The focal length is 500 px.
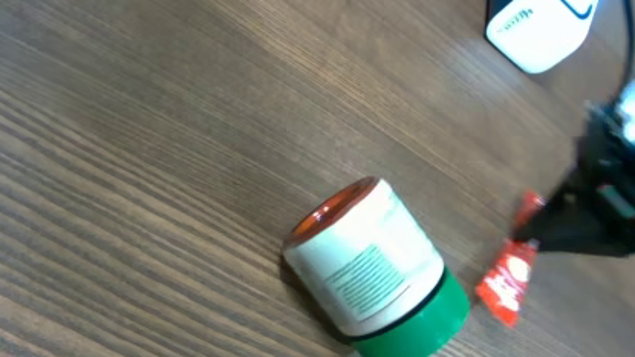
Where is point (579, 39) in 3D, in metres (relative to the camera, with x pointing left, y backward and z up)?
(-0.252, -0.503, 0.133)

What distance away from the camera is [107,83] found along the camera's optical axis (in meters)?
0.254

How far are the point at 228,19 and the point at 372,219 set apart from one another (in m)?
0.167

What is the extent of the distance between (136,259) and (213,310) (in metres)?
0.045

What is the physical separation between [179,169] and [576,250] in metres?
0.292

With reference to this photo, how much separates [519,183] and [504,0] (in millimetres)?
183

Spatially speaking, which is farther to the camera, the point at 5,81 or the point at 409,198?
the point at 409,198

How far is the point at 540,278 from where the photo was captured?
421 millimetres

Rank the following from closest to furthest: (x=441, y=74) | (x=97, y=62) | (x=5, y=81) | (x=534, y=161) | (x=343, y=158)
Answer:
(x=5, y=81) → (x=97, y=62) → (x=343, y=158) → (x=441, y=74) → (x=534, y=161)

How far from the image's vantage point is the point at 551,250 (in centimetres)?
39.0

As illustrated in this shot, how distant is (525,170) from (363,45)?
7.77 inches

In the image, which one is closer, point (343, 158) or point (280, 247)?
point (280, 247)

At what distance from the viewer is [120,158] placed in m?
0.242

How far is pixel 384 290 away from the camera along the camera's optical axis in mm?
236

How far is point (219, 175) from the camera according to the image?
0.273 meters

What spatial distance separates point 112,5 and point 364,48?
0.627ft

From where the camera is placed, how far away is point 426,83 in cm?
42.4

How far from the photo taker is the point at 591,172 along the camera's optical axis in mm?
331

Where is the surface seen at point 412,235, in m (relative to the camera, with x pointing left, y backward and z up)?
(-0.047, -0.247, -0.028)

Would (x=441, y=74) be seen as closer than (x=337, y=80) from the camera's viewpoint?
No

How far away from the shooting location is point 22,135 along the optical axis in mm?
219

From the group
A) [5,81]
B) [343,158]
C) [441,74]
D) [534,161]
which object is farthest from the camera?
[534,161]

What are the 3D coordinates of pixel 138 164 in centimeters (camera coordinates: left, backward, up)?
(9.0, -24.7, 0.7)
